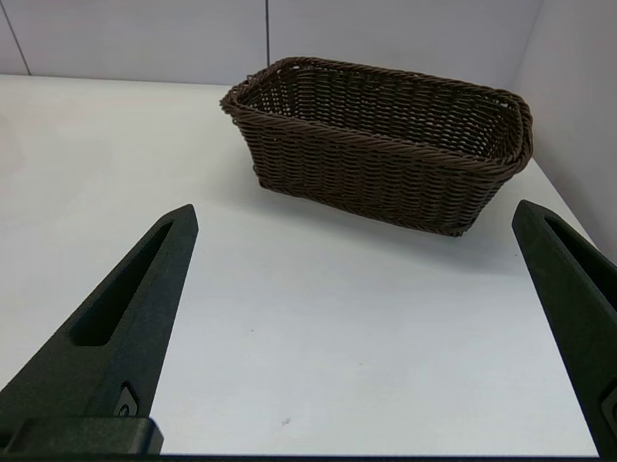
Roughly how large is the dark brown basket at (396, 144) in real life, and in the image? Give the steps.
Physical size ≈ 25.5 cm
Opposite edges: (231, 115), (520, 170)
Apparent size = √((520 − 231)² + (170 − 115)²) = 294 px
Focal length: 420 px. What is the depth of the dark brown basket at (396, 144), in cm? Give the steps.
Depth = focal length × physical size / apparent size = 420 × 25.5 / 294 = 36.4 cm
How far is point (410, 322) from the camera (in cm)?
32.6
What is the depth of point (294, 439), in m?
0.25
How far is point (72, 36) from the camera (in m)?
0.66
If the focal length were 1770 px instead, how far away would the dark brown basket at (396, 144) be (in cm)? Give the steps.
Depth = focal length × physical size / apparent size = 1770 × 25.5 / 294 = 153.5 cm
